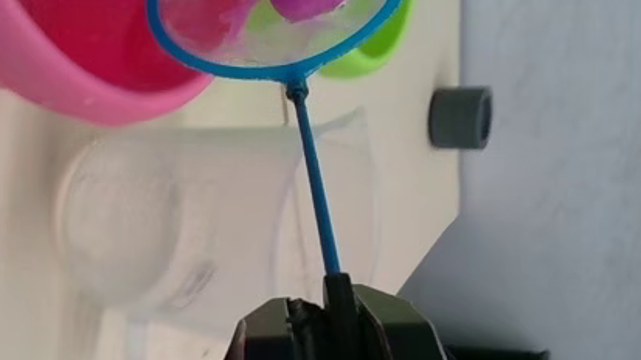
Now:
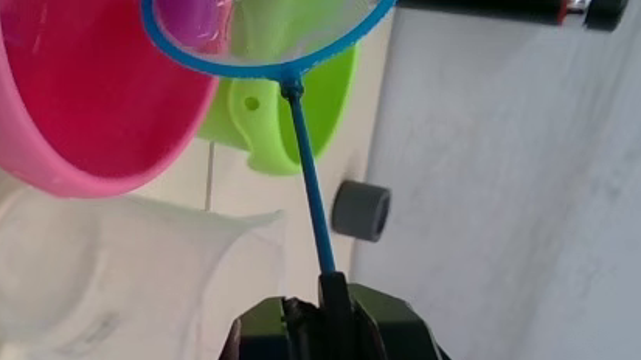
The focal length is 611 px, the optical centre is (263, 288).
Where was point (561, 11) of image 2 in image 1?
out of view
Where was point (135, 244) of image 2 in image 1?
[208, 179]
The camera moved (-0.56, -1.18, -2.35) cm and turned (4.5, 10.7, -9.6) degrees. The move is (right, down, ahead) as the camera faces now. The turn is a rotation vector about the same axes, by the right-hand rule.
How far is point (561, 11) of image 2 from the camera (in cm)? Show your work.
In image 1: out of view, so can't triangulate
Estimated depth: about 51.8 cm
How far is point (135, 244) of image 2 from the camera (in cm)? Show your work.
In image 1: (208, 179)
Lens distortion: small
Corrected for the turn = (208, 179) rotated by (-4.5, -10.7, 9.6) degrees = (107, 208)
Disparity in y = 208 - 244 = -36 px
Pixels from centre = 208 - 288 = -80 px
Depth = (focal length * move down - pixels from centre * move ahead) / disparity = (611 * (-1.18) - (-80) * (-2.35)) / (-36) = (-720.98 - 188) / (-36) = -908.98 / (-36) = 25.2 cm
